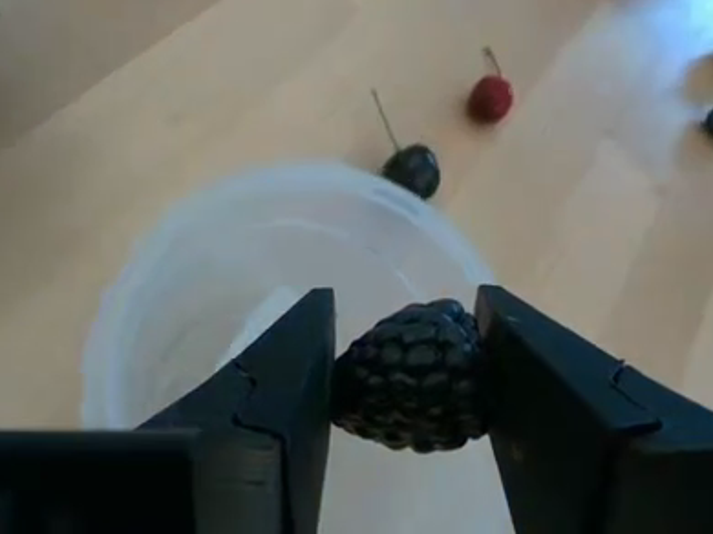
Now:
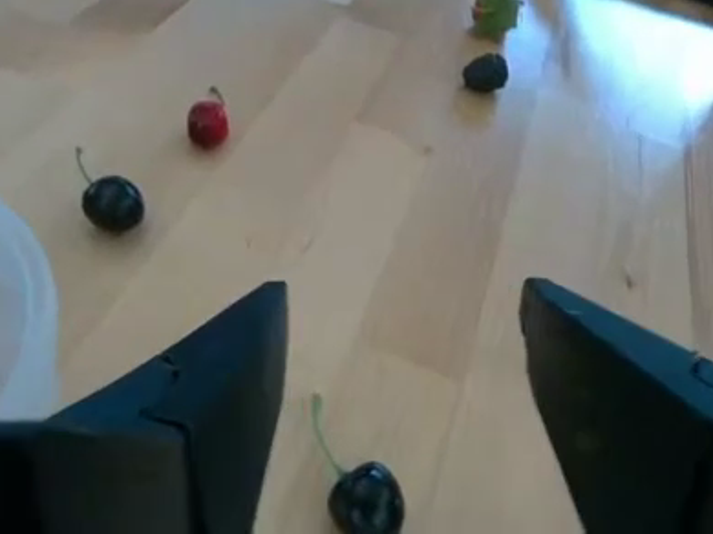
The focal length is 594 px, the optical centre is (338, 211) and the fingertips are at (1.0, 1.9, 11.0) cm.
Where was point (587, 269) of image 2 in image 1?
out of view
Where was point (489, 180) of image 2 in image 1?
[706, 241]
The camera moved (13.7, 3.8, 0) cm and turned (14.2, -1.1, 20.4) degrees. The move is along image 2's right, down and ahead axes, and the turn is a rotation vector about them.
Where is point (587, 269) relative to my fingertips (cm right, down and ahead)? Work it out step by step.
Same point in image 1: out of view, so can't triangulate
Depth by eye ≈ 28.5 cm
Right of the camera = (x - centre x) × depth / focal length = (587 - 338) × 28.5 / 594 = 11.9 cm
Down from the camera = (y - centre y) × depth / focal length = (269 - 211) × 28.5 / 594 = 2.8 cm
Offset = (right, down, depth) - fingertips = (11.9, 2.8, 28.5) - (1.0, 1.9, 11.0) = (10.9, 0.9, 17.5) cm
If I closed now, would that point be between the fingertips? no
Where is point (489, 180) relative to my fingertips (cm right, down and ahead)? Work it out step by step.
Same point in image 1: (706, 241)
Lens distortion: small
Corrected for the turn = (706, 241) rotated by (-14.2, 1.1, -20.4) degrees = (741, 252)
Disparity in x = 741 - 489 = 252 px
Pixels from centre = 741 - 338 = 403 px
Depth = (focal length × move right - pixels from centre × move ahead) / disparity = (594 × 13.7 - 403 × 0) / 252 = (8137.8 - 0) / 252 = 8137.8 / 252 = 32.3 cm
Right of the camera = (x - centre x) × depth / focal length = (489 - 338) × 32.3 / 594 = 8.2 cm
Down from the camera = (y - centre y) × depth / focal length = (180 - 211) × 32.3 / 594 = -1.7 cm
Offset = (right, down, depth) - fingertips = (8.2, -1.7, 32.3) - (1.0, 1.9, 11.0) = (7.2, -3.6, 21.3) cm
If I closed now, would that point be between the fingertips? no
